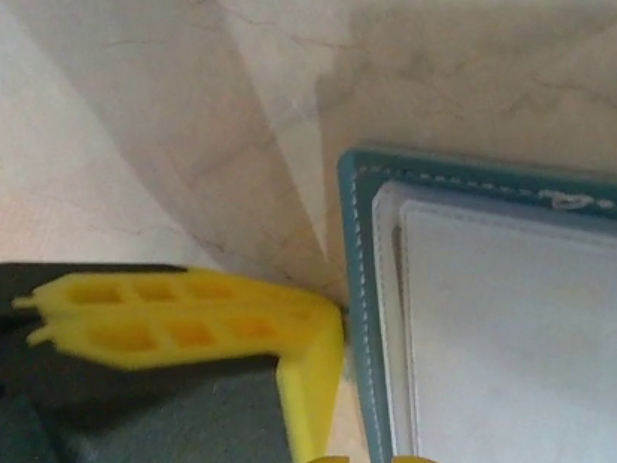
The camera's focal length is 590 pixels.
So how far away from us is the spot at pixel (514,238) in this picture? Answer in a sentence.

Its depth is about 86mm.

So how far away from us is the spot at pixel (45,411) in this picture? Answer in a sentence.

Its depth is about 81mm.

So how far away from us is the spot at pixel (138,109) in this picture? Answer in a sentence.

Its depth is about 151mm.

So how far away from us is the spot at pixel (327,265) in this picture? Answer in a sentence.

Its depth is about 133mm.

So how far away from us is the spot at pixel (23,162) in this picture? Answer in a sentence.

Its depth is about 203mm.

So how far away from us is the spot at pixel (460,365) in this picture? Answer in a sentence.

Its depth is about 105mm.

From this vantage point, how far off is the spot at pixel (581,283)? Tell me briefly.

About 82mm.

